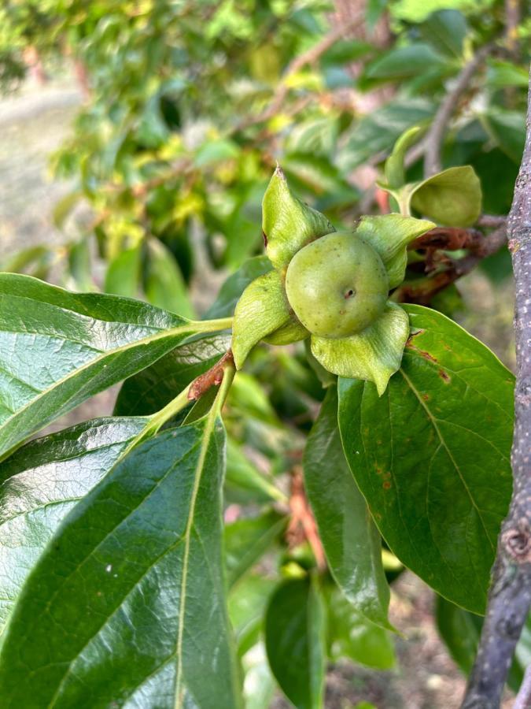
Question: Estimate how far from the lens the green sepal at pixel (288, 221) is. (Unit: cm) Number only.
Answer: 26

